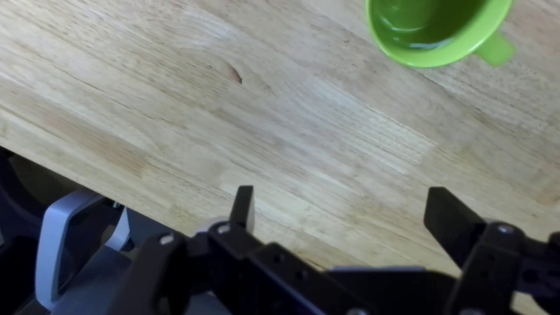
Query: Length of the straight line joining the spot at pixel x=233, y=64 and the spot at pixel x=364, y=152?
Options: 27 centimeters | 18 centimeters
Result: 18 centimeters
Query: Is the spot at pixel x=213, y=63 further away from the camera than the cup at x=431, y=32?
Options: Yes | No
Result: Yes
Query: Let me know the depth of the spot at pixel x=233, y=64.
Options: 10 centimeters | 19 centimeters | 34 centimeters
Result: 34 centimeters
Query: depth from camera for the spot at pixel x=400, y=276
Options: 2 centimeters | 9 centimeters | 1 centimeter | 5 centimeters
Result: 9 centimeters
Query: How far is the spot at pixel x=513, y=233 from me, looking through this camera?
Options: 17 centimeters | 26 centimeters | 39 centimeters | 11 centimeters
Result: 11 centimeters
